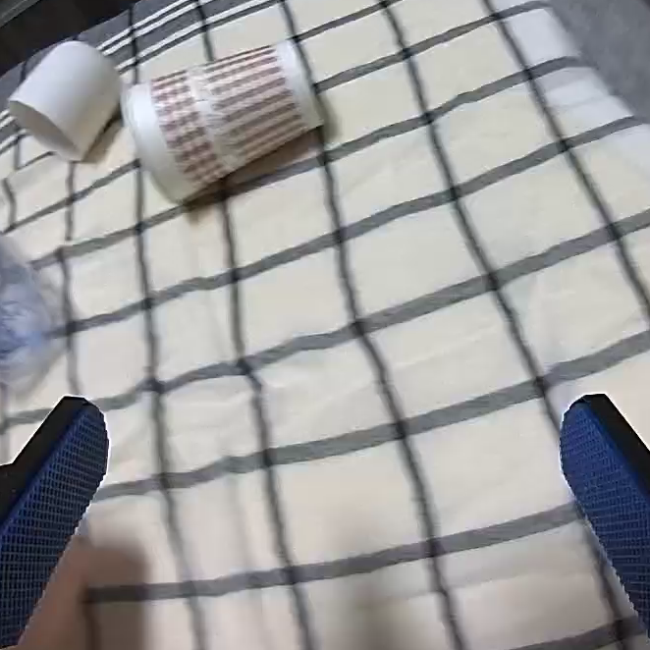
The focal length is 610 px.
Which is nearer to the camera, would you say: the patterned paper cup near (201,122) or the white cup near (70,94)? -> The patterned paper cup
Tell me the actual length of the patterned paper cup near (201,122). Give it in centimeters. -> Approximately 9.3 cm
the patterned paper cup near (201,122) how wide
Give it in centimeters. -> Approximately 5.6 cm
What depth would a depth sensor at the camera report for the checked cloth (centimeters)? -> Approximately 20.1 cm
